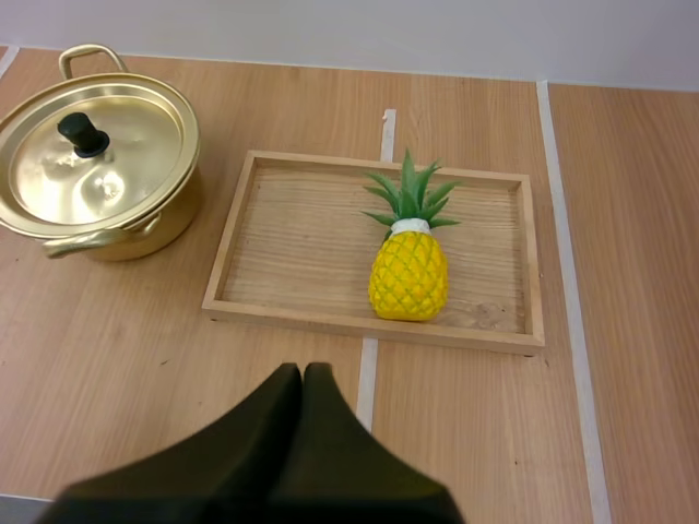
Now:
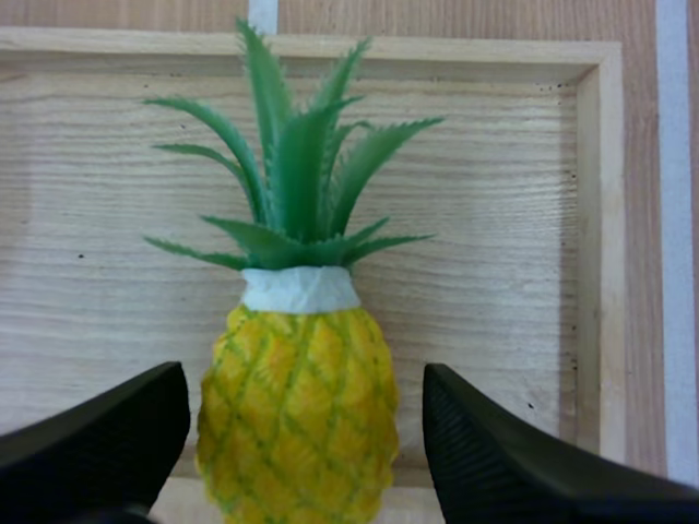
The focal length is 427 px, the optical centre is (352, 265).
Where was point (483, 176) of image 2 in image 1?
[478, 220]
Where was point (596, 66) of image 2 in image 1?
[520, 182]
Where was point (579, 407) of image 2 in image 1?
[525, 312]
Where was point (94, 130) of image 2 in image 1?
[317, 191]
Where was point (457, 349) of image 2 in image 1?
[469, 285]
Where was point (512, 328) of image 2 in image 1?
[493, 278]
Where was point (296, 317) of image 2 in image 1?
[416, 232]
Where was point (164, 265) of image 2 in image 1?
[342, 243]
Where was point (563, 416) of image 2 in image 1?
[518, 316]
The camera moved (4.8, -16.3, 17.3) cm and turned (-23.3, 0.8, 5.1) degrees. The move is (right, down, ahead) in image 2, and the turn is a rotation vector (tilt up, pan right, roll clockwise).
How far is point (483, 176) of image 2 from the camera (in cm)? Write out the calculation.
In image 1: (478, 220)
Lens distortion: small
Corrected for the turn = (478, 220) rotated by (23.3, -0.8, -5.1) degrees = (476, 13)
Parallax in y = 13 - 176 = -163 px
Pixels from centre = 13 - 265 = -252 px
Depth = (focal length · move down - pixels from centre · move ahead) / parallax = (427 · (-16.3) - (-252) · 17.3) / (-163) = (-6960.1 - (-4359.6)) / (-163) = -2600.5 / (-163) = 16.0 cm
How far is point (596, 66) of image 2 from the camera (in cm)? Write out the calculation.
In image 1: (520, 182)
Lens distortion: small
Corrected for the turn = (520, 182) rotated by (23.3, -0.8, -5.1) degrees = (527, -44)
Parallax in y = -44 - 66 = -110 px
Pixels from centre = -44 - 265 = -309 px
Depth = (focal length · move down - pixels from centre · move ahead) / parallax = (427 · (-16.3) - (-309) · 17.3) / (-110) = (-6960.1 - (-5345.7)) / (-110) = -1614.4 / (-110) = 14.7 cm
